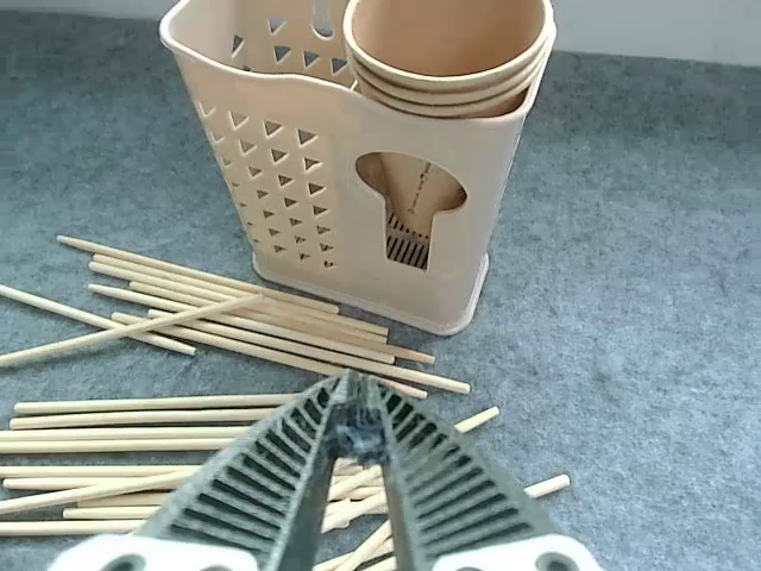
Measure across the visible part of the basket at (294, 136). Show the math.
Physical size ≈ 13.6 cm
Edges: (194, 104), (500, 202)
Size in the image = √((500 - 194)² + (202 - 104)²) = 321 px
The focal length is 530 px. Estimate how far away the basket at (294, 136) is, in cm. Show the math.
Depth = focal length · physical size / size in the image = 530 · 13.6 / 321 = 22.5 cm
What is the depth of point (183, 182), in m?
0.381
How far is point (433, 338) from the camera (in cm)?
31.9
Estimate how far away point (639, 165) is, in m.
0.398
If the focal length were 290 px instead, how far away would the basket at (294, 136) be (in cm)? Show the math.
Depth = focal length · physical size / size in the image = 290 · 13.6 / 321 = 12.3 cm
